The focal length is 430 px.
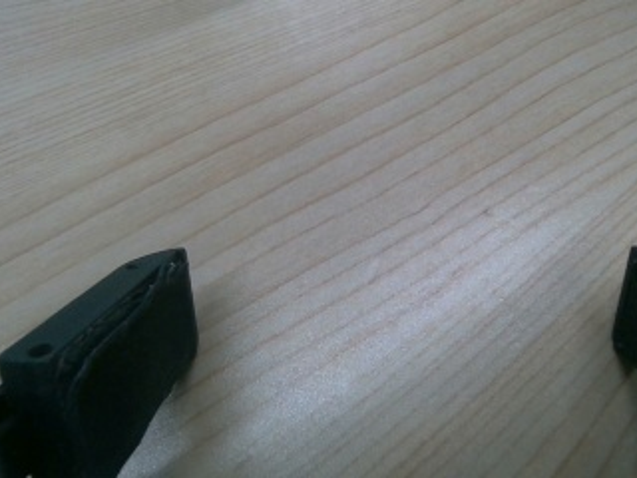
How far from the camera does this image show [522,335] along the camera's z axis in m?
0.10

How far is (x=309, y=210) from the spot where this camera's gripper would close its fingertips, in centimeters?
2.7

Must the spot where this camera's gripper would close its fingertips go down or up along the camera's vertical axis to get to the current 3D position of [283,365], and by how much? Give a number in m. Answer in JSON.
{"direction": "down", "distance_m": 0.021}

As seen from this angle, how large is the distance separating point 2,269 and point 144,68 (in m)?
0.07

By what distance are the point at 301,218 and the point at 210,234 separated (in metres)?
0.02

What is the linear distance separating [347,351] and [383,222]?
3.5cm

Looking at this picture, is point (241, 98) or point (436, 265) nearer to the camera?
point (436, 265)

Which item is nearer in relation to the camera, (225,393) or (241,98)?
(225,393)

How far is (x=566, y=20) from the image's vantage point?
0.14m

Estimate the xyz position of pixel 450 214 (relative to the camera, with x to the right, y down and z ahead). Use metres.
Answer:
(0.035, -0.007, 0.111)

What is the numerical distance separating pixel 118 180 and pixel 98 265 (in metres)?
0.03

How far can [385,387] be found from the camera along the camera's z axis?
0.313 feet

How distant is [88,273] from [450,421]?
0.309 feet

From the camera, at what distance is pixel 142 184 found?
0.12m

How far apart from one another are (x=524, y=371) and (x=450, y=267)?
29 millimetres

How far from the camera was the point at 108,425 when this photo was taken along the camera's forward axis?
6.6cm

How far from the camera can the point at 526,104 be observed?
12.4cm

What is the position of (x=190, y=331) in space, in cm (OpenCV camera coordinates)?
(-2.6, 1.9, 9.2)

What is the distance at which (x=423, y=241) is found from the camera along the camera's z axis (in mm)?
109

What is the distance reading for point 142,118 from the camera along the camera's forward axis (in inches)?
5.28

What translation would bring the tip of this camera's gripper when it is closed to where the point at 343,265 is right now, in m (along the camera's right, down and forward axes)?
(-0.014, -0.001, -0.004)

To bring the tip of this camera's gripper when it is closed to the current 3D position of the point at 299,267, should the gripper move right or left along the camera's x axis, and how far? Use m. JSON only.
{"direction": "left", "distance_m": 0.025}

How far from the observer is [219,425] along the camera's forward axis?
0.10 metres

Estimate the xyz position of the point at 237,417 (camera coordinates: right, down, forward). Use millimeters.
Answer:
(-17, 39, 96)

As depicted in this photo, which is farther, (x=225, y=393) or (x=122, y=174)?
(x=122, y=174)
